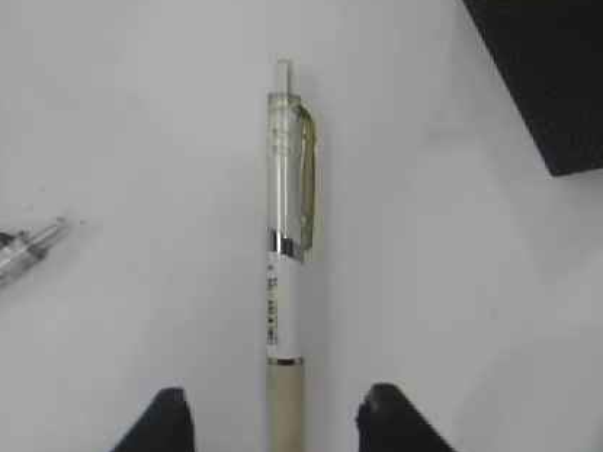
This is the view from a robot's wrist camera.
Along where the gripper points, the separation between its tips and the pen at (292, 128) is 12 cm.
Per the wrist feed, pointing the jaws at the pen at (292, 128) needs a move up.
